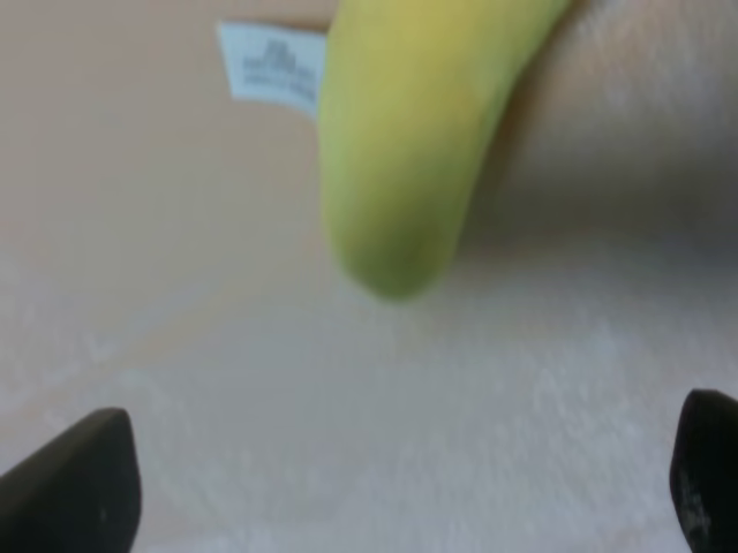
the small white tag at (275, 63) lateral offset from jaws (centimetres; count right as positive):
-3.0
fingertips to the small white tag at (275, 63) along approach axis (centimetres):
9.6
